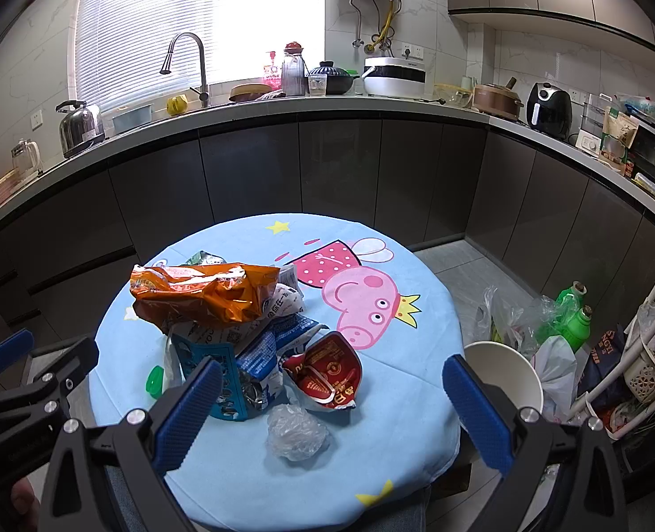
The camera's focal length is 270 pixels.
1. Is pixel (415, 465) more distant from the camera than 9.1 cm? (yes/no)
yes
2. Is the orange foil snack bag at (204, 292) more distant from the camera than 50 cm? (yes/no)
no
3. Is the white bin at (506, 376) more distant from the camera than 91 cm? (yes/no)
no
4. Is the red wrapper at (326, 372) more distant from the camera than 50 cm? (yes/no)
no
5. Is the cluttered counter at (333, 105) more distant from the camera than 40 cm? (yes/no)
yes
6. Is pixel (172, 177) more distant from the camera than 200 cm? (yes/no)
no
